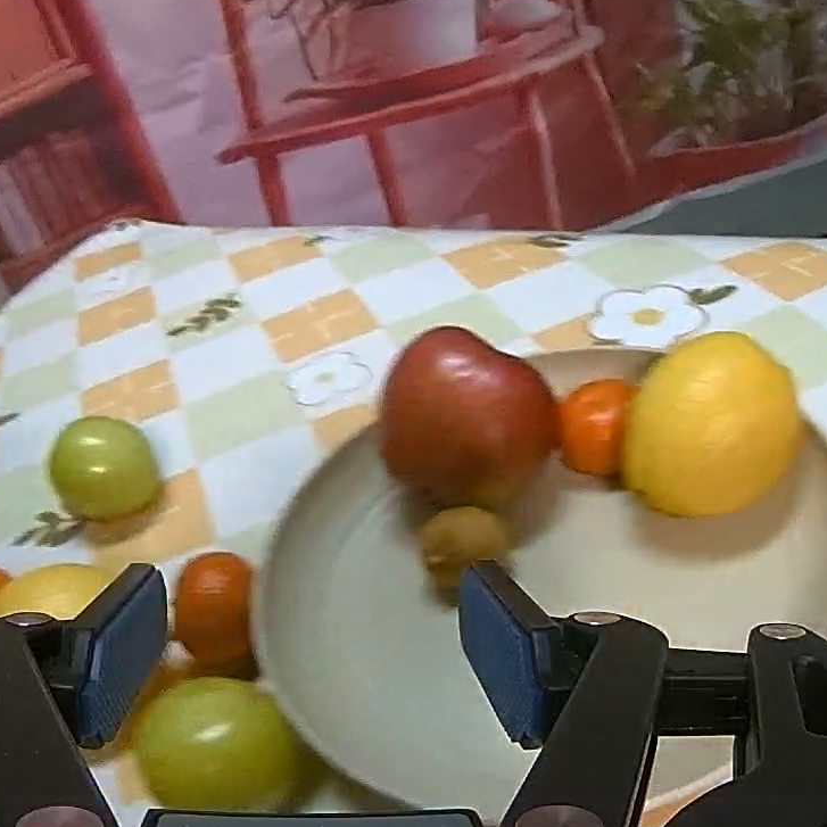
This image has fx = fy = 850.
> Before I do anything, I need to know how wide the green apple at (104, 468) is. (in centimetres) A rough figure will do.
5
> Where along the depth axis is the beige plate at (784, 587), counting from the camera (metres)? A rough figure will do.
0.23
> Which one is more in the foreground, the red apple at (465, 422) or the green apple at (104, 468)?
red apple
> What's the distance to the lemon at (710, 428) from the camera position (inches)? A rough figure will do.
9
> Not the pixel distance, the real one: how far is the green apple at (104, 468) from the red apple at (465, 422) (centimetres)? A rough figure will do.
16
